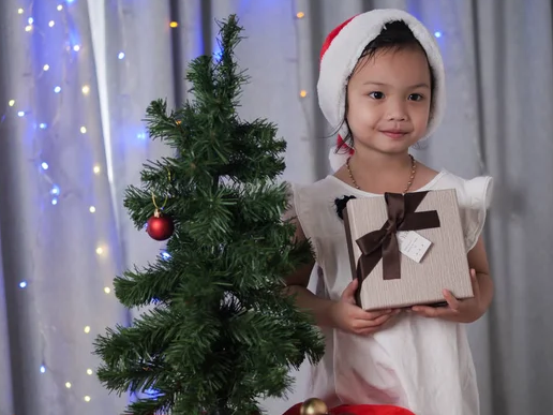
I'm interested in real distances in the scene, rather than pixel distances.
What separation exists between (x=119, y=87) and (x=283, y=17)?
55 cm

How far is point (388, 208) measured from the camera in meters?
1.02

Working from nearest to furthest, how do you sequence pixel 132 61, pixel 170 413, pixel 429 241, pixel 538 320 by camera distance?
pixel 170 413 < pixel 429 241 < pixel 132 61 < pixel 538 320

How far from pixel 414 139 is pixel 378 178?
10 cm

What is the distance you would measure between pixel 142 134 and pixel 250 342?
4.05ft

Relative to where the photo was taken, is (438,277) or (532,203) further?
(532,203)

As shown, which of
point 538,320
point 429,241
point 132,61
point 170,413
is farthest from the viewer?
point 538,320

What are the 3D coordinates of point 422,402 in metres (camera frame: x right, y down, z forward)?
(0.25, 0.34, 1.12)

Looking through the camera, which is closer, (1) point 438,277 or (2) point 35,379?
(1) point 438,277

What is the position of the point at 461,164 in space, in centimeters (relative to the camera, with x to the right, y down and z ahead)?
(62, -14, 218)

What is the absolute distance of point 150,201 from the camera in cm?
88

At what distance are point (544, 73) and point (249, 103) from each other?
1.01m

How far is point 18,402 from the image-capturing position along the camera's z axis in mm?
1953

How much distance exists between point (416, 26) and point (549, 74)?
48.3 inches

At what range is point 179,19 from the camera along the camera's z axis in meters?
1.99

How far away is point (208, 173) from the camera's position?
851 millimetres

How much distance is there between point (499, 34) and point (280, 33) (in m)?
0.77

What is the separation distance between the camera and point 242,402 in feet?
2.71

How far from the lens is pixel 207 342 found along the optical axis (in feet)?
2.59

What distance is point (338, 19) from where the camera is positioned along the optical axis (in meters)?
2.08

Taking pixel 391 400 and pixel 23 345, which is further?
pixel 23 345

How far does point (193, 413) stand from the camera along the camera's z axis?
0.79 meters

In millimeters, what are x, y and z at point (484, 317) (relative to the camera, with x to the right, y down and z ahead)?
(707, 374, 2214)
